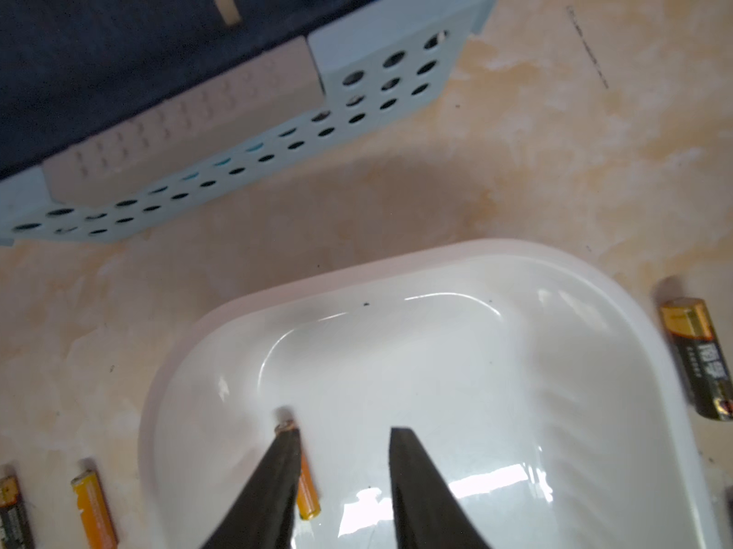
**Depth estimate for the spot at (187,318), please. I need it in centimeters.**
16.2 cm

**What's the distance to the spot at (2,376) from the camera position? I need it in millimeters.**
164 mm

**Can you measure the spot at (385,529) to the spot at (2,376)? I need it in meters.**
0.231 m

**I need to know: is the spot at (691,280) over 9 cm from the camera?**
yes

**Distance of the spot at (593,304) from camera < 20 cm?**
yes

